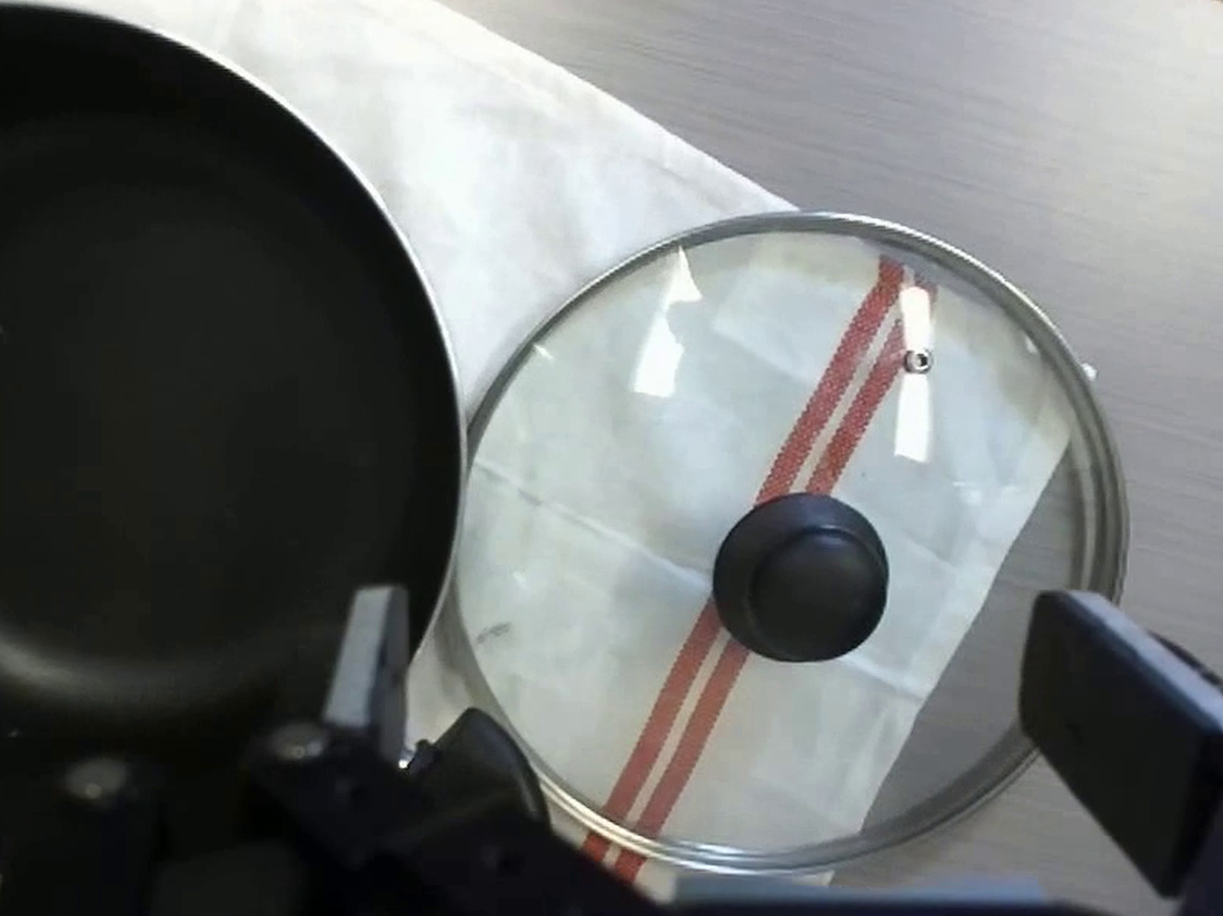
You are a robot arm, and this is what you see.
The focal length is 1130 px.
Query: 0.029 m of clearance, enough for the dark knob at (800, 559)? Write 1 for yes and 0 for no.
Result: 0
Query: Find the real distance, not the image one, between the dark knob at (800, 559) and the whole lid at (794, 467). Answer in a sentence.
Result: It comes to 0.061 m.
Query: please estimate depth for the dark knob at (800, 559)
Tell me briefly.
Result: Roughly 0.365 m.
